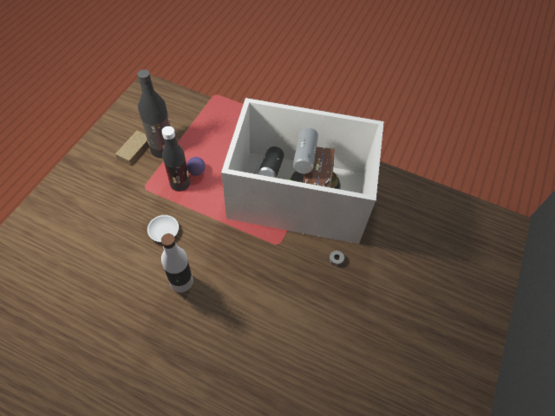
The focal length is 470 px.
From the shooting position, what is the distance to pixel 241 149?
1.312 meters

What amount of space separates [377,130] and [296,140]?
0.246m

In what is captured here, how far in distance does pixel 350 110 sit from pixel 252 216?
1.317 metres

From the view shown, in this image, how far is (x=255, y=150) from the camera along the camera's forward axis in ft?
4.792

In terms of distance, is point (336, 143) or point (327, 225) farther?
point (336, 143)

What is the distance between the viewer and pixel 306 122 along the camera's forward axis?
1316 millimetres

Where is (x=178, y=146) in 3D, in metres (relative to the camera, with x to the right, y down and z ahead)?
(-0.265, -0.165, 1.263)

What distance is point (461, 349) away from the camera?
46.14 inches

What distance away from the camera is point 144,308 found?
1196mm

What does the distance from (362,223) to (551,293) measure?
0.449m

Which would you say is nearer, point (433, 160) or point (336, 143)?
point (336, 143)

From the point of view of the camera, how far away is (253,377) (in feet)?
3.665

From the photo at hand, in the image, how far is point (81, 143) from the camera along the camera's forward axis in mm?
1474

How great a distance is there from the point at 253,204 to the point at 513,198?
146.8 cm

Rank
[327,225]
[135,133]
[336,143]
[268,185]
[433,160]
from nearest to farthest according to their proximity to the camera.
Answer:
[268,185]
[327,225]
[336,143]
[135,133]
[433,160]

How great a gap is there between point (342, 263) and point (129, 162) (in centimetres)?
69.5

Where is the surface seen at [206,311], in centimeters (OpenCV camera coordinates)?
(-17.9, 26.2, 119.9)

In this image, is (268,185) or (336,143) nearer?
(268,185)

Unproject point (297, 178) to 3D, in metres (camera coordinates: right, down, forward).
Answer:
(0.058, -0.089, 1.405)

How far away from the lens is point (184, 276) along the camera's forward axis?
1157 mm

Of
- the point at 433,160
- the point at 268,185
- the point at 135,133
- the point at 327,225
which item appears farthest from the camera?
the point at 433,160

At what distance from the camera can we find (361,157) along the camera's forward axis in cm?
139.2

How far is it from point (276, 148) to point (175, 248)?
45.3cm
